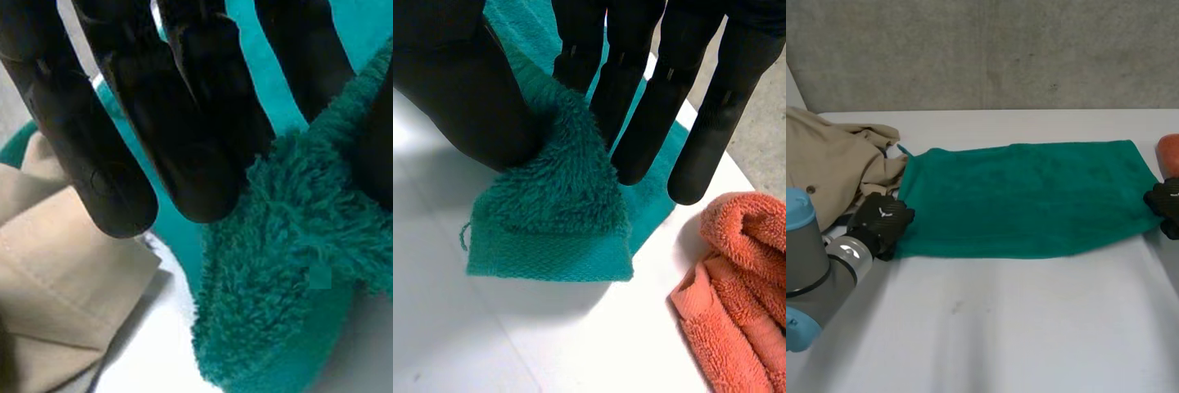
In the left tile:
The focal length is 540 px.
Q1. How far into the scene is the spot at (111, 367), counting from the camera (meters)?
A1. The depth is 0.208 meters.

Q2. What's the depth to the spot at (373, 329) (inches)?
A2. The depth is 5.3 inches.

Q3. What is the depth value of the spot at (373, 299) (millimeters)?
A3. 139 millimeters, roughly.

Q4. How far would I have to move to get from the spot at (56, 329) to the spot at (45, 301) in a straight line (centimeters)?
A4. 1.5 centimeters

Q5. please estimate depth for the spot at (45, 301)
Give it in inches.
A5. Roughly 7.6 inches from the viewpoint.

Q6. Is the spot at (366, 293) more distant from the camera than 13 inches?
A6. no

